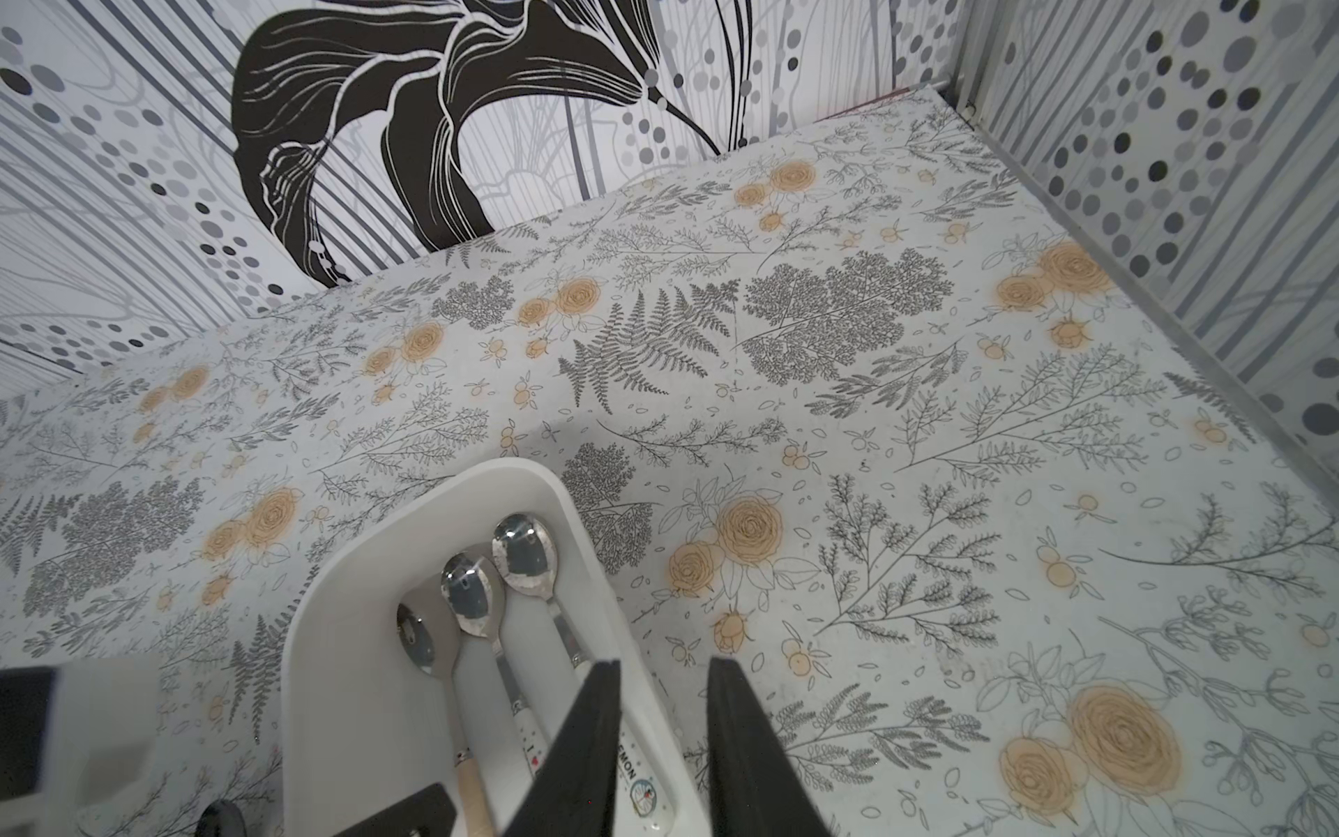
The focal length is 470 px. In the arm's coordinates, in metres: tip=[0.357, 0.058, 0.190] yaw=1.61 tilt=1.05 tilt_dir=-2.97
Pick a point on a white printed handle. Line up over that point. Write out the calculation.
White printed handle: pixel (644, 789)
Going straight down, the gripper lands at: (742, 719)
Gap right in the image ≈ -0.048 m
Gap up in the image ≈ -0.027 m
Image right, in the arm's axes = (cos(yaw), sin(yaw)) = (cos(1.61), sin(1.61)) = (-0.039, 0.999)
Image up, in the arm's axes = (-sin(yaw), cos(yaw)) = (-0.999, -0.039)
Move = gap right * image right + gap up * image up = -0.048 * (-0.039, 0.999) + (-0.027) * (-0.999, -0.039) = (0.029, -0.047) m
New position = tip + move = (0.357, 0.058) + (0.029, -0.047) = (0.386, 0.011) m
Length of the move = sqrt(0.029^2 + (-0.047)^2) = 0.055 m
Lined up before the move (within 0.02 m)? 0.055 >= 0.02, so no
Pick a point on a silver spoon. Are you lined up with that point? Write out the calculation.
Silver spoon: pixel (523, 542)
Going straight down, the gripper lands at: (742, 719)
Gap right in the image ≈ -0.123 m
Gap up in the image ≈ 0.085 m
Image right, in the arm's axes = (cos(yaw), sin(yaw)) = (cos(1.61), sin(1.61)) = (-0.039, 0.999)
Image up, in the arm's axes = (-sin(yaw), cos(yaw)) = (-0.999, -0.039)
Move = gap right * image right + gap up * image up = -0.123 * (-0.039, 0.999) + 0.085 * (-0.999, -0.039) = (-0.080, -0.126) m
New position = tip + move = (0.357, 0.058) + (-0.080, -0.126) = (0.277, -0.068) m
Length of the move = sqrt((-0.080)^2 + (-0.126)^2) = 0.149 m
Lined up (within 0.02 m)? 0.149 >= 0.02, so no
